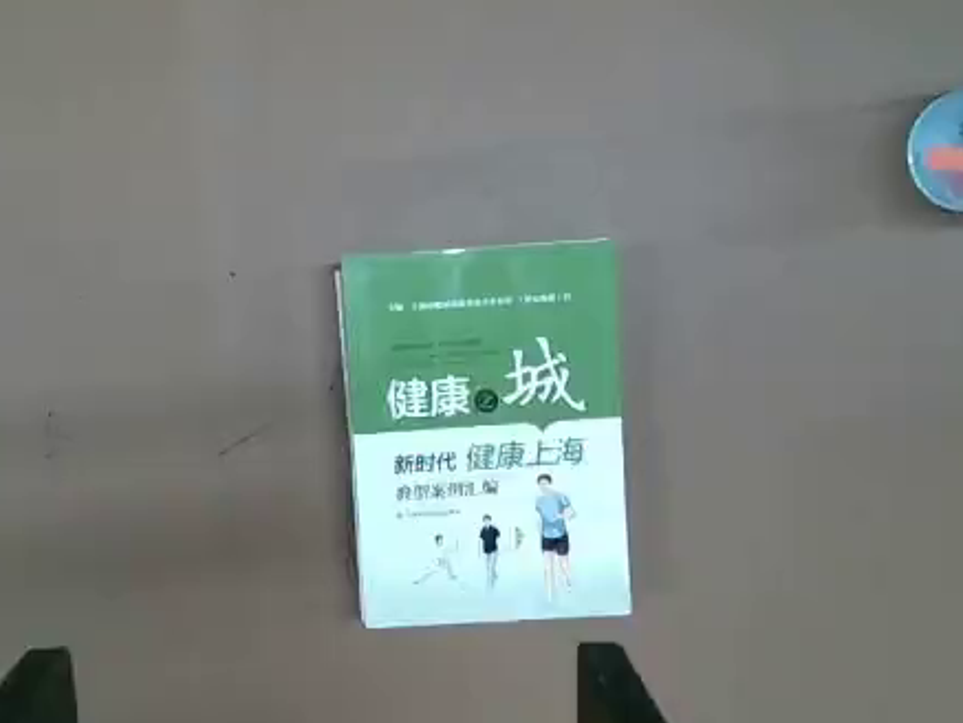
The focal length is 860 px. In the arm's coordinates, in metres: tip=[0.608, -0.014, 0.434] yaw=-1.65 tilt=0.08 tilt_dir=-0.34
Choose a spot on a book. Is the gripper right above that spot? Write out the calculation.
Book: pixel (481, 367)
Where the gripper would land: (356, 413)
Gap right in the image: about 0.080 m
Gap up in the image: about 0.028 m
Image right, in the arm's axes = (cos(yaw), sin(yaw)) = (cos(-1.65), sin(-1.65)) = (-0.079, -0.997)
Image up, in the arm's axes = (-sin(yaw), cos(yaw)) = (0.997, -0.079)
Move = gap right * image right + gap up * image up = 0.080 * (-0.079, -0.997) + 0.028 * (0.997, -0.079) = (0.022, -0.082) m
Target = tip + move = (0.608, -0.014) + (0.022, -0.082) = (0.630, -0.096) m
Distance to move = sqrt(0.022^2 + (-0.082)^2) = 0.085 m
Lined up (within 0.02 m)? 0.085 >= 0.02, so no
